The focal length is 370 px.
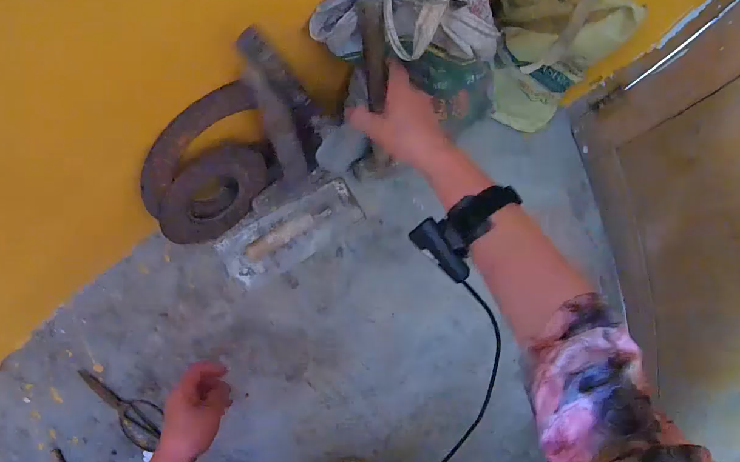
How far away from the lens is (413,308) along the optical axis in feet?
1.990

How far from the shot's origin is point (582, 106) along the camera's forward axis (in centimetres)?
66.3

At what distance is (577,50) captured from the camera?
17.23 inches

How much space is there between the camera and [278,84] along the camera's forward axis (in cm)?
32.9

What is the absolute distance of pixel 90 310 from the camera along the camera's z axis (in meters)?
0.484

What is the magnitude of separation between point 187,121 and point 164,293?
0.301 metres

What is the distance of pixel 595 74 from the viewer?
23.35 inches

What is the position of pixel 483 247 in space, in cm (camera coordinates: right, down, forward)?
(10.1, 1.4, 32.0)

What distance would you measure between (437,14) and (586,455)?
35.5cm

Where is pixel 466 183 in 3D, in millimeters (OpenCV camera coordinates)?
(91, -44, 342)

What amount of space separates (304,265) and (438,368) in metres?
0.283

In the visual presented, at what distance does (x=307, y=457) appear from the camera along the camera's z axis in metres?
0.538

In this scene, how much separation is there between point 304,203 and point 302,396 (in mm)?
313

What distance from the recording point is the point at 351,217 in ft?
2.010

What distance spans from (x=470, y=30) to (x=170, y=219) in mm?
423

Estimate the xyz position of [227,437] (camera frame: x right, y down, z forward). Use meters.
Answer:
(-0.223, 0.346, 0.516)

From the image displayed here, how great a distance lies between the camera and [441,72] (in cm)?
39.5
